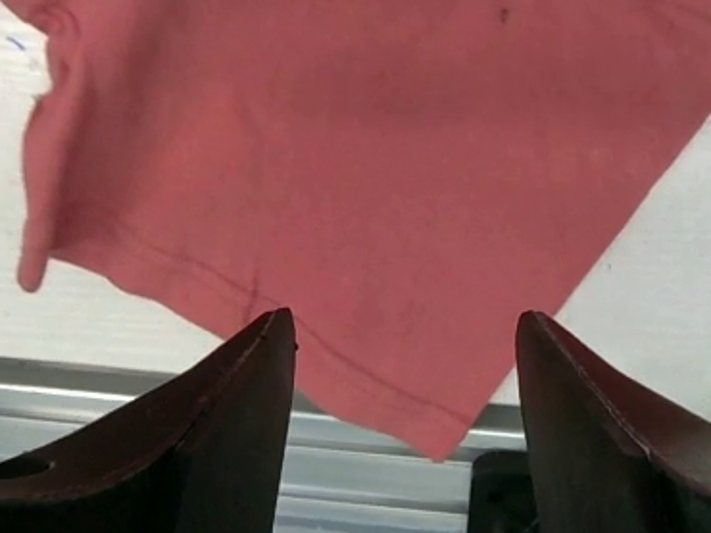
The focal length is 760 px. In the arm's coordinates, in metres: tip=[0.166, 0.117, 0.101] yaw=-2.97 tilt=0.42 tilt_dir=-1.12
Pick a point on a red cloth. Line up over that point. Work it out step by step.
Red cloth: at (389, 22)
Going straight down, the gripper lands at: (443, 154)
Offset right in the picture ≈ -0.017 m
Offset up in the picture ≈ 0.039 m
Picture right, in the arm's axes = (cos(yaw), sin(yaw)) = (cos(-2.97), sin(-2.97)) = (-0.985, -0.171)
Picture up, in the arm's axes = (-sin(yaw), cos(yaw)) = (0.171, -0.985)
Move = offset right × picture right + offset up × picture up = -0.017 × (-0.985, -0.171) + 0.039 × (0.171, -0.985) = (0.023, -0.036) m
Goal = tip + move = (0.166, 0.117) + (0.023, -0.036) = (0.189, 0.081) m
Length of the move = √(0.023² + (-0.036)²) = 0.043 m
Lined up before moving (within 0.02 m)? 0.043 ≥ 0.02, so no
